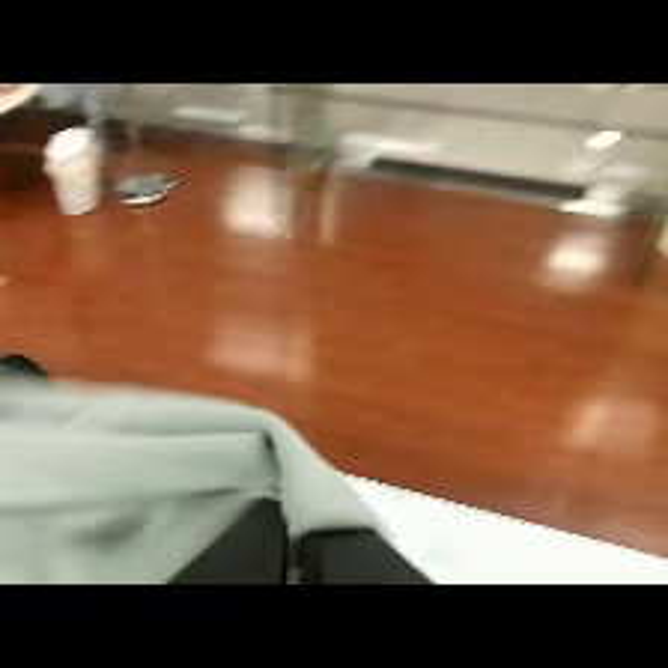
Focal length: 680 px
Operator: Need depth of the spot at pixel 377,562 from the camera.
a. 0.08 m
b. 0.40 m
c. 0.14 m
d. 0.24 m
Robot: c
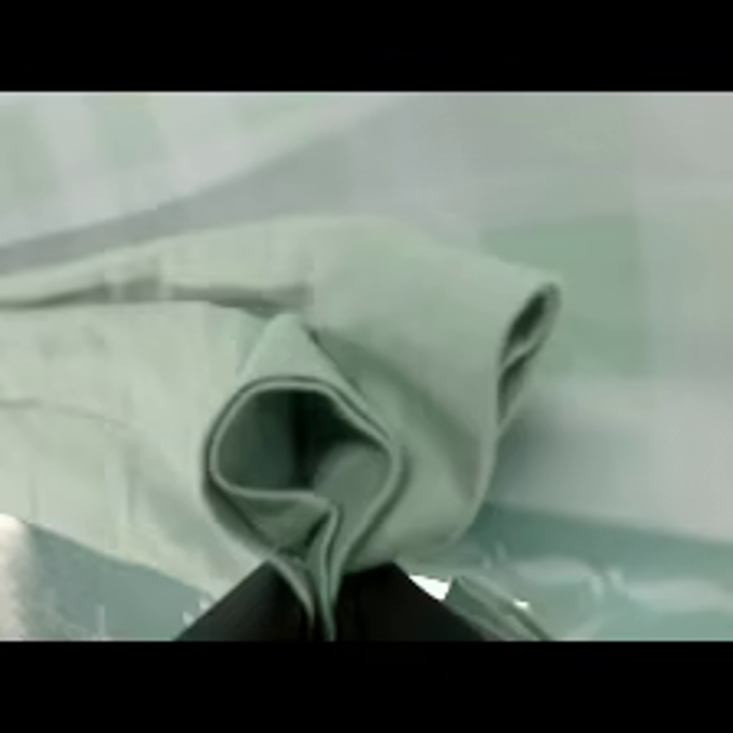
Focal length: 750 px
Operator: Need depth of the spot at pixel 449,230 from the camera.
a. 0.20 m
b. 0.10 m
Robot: a
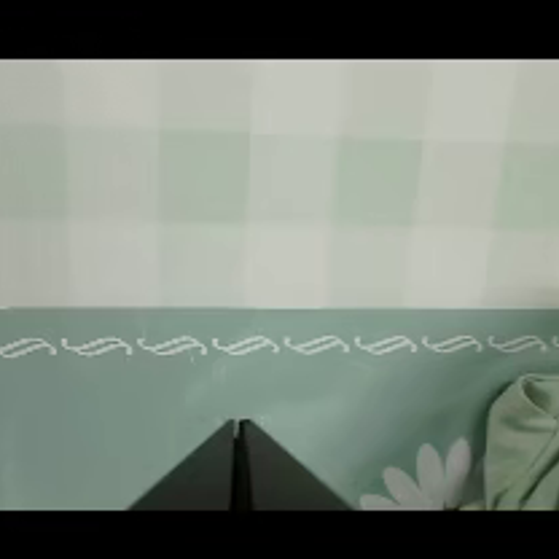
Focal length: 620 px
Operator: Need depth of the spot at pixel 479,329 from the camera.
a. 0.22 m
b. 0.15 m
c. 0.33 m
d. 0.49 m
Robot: c
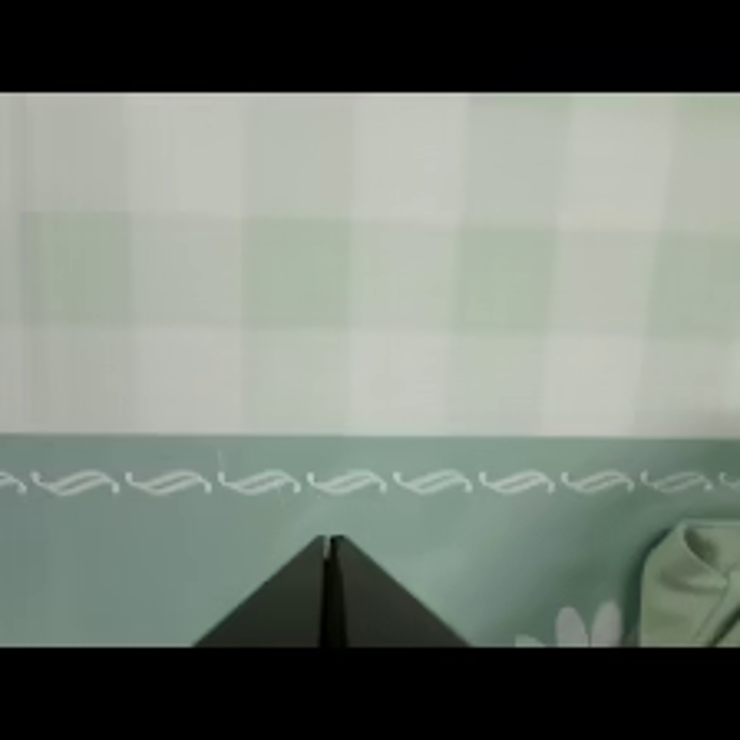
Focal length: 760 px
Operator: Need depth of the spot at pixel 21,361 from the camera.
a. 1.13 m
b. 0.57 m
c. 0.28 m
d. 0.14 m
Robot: c
